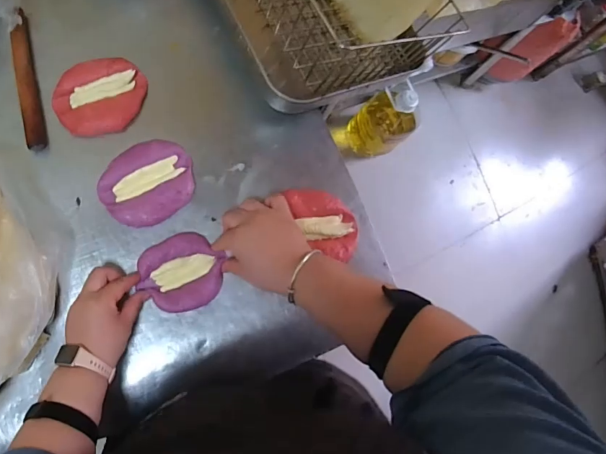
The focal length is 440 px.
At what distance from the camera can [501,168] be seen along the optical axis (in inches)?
65.91

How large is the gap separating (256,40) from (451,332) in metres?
0.453

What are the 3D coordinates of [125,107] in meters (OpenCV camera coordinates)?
(-0.227, -0.159, 0.531)

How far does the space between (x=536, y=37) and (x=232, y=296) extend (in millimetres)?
1326

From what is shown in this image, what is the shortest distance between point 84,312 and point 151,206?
153 millimetres

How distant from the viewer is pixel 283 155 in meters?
0.575

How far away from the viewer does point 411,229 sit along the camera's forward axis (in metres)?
1.484

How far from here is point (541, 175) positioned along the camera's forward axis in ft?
5.806

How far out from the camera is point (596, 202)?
6.038 feet

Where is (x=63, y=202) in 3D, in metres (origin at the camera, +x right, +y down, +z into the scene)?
(-0.297, -0.031, 0.497)

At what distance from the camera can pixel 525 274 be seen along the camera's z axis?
158.8 centimetres

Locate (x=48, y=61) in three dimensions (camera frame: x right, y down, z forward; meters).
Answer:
(-0.362, -0.248, 0.538)

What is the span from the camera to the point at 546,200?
1.732 meters

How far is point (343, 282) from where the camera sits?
0.416 metres

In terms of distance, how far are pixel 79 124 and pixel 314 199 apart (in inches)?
12.52

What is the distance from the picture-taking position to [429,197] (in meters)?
1.528
